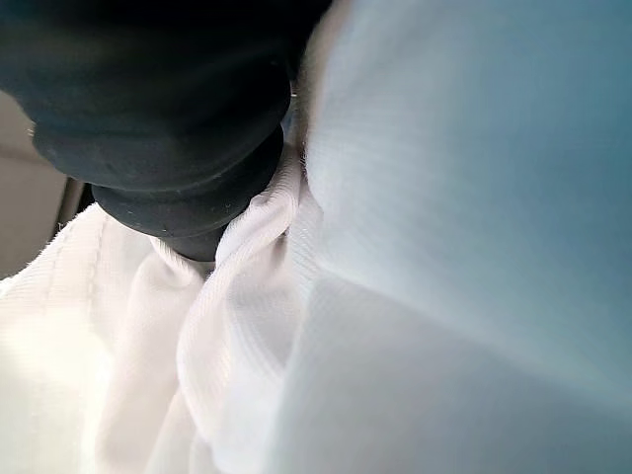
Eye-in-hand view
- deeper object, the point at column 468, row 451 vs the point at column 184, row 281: point at column 184, row 281
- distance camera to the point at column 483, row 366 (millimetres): 65
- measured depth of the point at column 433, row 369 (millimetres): 66
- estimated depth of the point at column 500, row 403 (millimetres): 65
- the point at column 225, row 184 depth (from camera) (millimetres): 64
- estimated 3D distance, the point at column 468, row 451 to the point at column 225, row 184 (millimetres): 70
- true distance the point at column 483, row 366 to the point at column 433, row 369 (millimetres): 10
